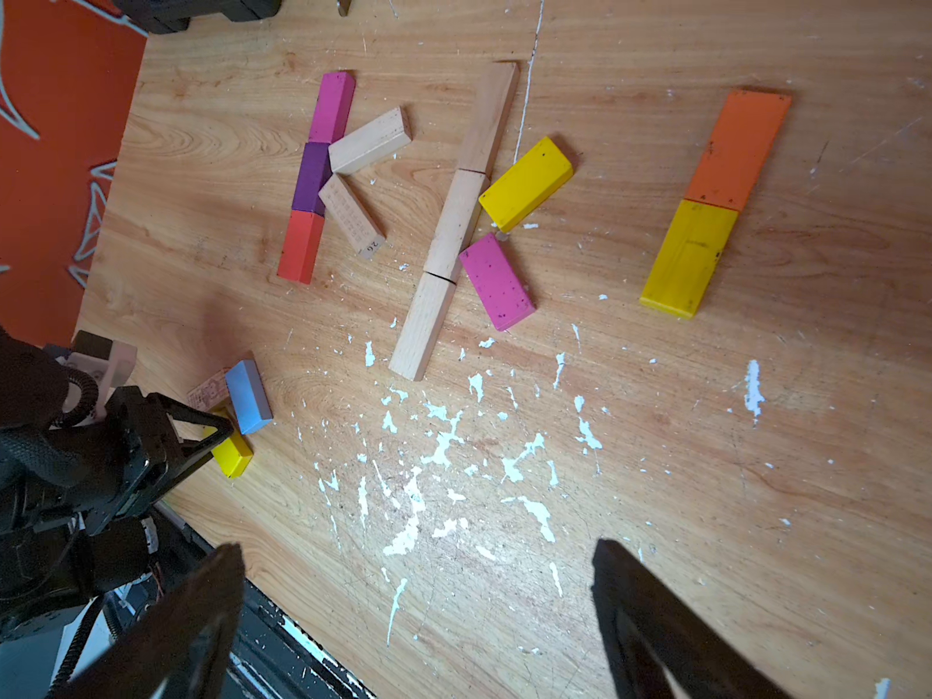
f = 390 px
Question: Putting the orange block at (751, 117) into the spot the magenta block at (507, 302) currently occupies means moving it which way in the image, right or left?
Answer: Left.

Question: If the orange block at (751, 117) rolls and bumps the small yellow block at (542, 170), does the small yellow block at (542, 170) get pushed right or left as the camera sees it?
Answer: Left.

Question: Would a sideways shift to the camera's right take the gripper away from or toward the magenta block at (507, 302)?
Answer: Toward.

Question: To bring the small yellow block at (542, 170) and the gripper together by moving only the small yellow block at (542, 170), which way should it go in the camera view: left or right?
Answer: Left.

